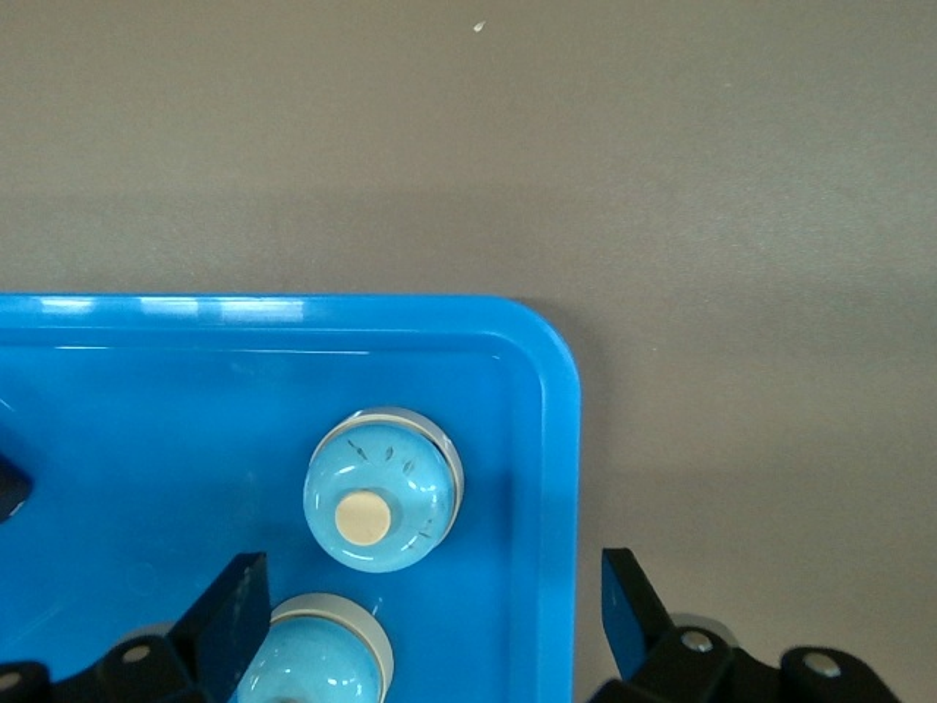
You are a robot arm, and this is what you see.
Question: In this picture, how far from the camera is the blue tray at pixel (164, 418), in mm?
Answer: 250

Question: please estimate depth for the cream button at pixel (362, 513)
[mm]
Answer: 198

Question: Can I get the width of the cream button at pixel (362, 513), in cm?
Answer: 1.9

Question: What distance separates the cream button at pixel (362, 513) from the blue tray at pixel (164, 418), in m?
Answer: 0.114

